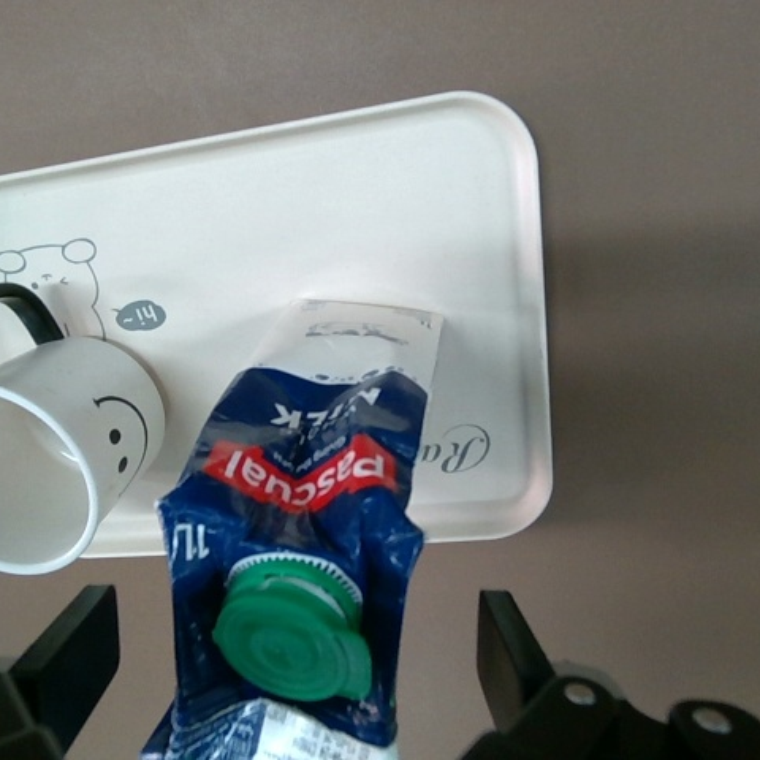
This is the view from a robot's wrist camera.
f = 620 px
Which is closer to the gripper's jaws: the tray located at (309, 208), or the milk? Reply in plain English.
Among the tray and the milk, the end effector's fingertips are closer to the milk.
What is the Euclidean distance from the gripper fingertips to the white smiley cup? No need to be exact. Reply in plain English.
The straight-line distance between the gripper tips and the white smiley cup is 24 cm.
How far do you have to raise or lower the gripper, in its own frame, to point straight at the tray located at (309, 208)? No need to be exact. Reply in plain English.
In the end effector's frame, the vertical correction needed to align with the tray located at (309, 208) is 13 cm up.
